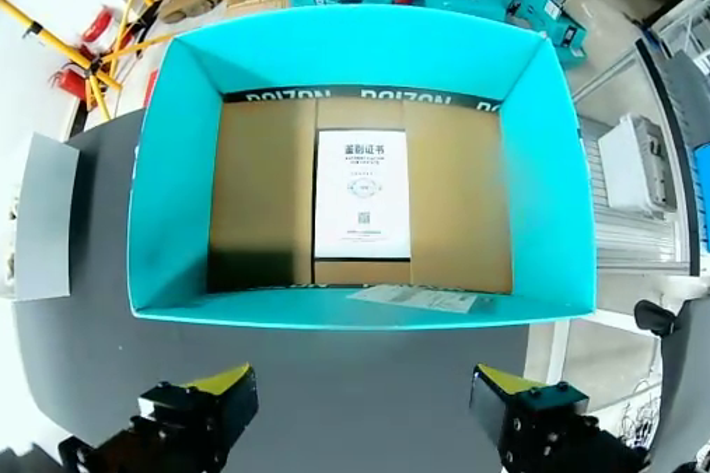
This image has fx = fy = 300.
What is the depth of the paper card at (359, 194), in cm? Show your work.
Real size ≈ 11.1 cm
Opposite edges: (315, 194), (408, 194)
Apparent size = 408 - 315 = 93 px
Distance = focal length · real size / apparent size = 300 · 11.1 / 93 = 35.8 cm
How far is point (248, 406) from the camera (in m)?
0.10
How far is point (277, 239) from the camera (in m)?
0.34
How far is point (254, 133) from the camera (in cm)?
33.9
